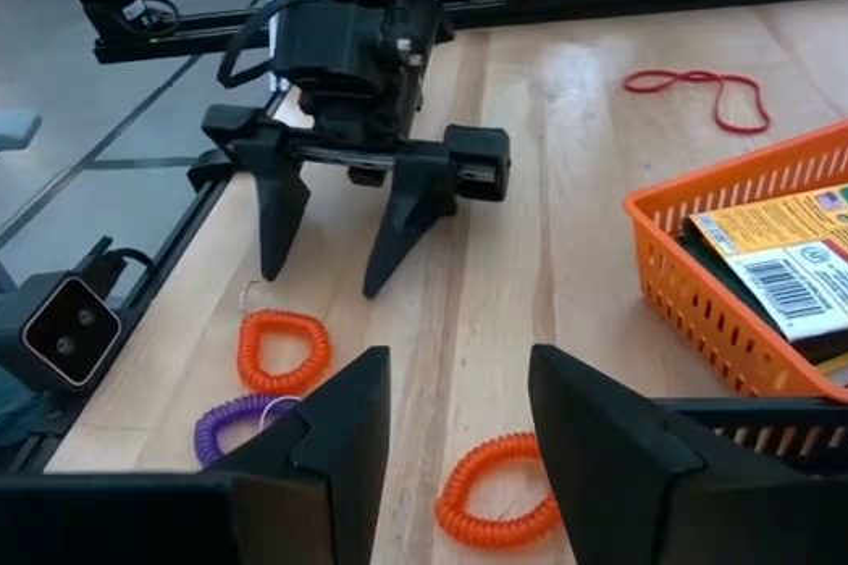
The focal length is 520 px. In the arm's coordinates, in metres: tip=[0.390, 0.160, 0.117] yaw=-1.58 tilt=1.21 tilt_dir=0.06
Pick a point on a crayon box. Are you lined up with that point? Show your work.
Crayon box: at (822, 262)
Spot straight below the gripper: below the image
Gap right in the image ≈ 0.143 m
Gap up in the image ≈ 0.088 m
Image right, in the arm's axes = (cos(yaw), sin(yaw)) = (cos(-1.58), sin(-1.58)) = (-0.009, -1.000)
Image up, in the arm's axes = (-sin(yaw), cos(yaw)) = (1.000, -0.009)
Move = gap right × image right + gap up × image up = 0.143 × (-0.009, -1.000) + 0.088 × (1.000, -0.009) = (0.087, -0.144) m
New position = tip + move = (0.390, 0.160) + (0.087, -0.144) = (0.477, 0.016) m
Distance to move = √(0.087² + (-0.144)²) = 0.168 m
Lined up (within 0.02 m)? 0.168 ≥ 0.02, so no
